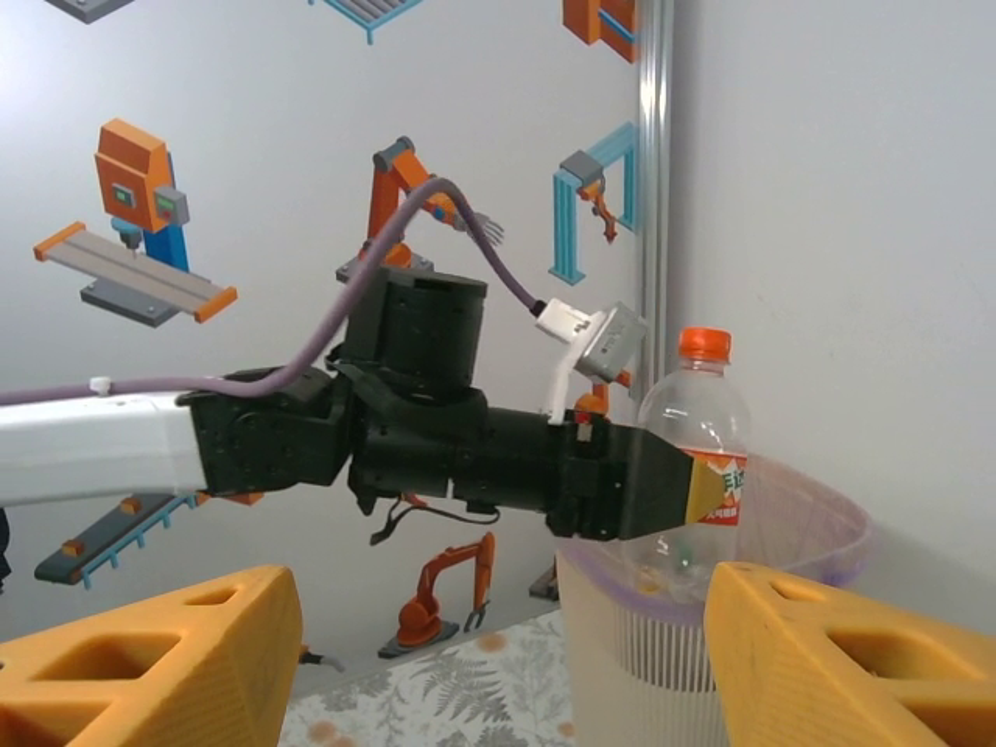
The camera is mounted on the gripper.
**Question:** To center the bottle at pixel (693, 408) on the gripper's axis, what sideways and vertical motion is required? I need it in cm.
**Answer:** Right 11.1 centimetres / down 10.3 centimetres.

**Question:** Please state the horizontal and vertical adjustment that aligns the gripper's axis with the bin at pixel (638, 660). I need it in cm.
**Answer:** Right 10.2 centimetres / down 31.9 centimetres.

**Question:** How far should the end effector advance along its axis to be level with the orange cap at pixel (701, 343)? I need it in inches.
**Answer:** 10.3 inches.

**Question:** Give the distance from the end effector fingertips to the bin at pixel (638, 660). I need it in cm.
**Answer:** 41.4 centimetres.

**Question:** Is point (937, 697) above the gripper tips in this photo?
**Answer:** No.

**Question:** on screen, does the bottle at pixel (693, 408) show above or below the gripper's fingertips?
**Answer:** Above.

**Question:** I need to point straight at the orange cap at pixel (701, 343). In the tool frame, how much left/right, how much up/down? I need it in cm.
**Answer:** Right 11.7 centimetres / down 7.2 centimetres.

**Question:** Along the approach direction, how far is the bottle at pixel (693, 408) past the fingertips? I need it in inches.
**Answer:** 9.4 inches.

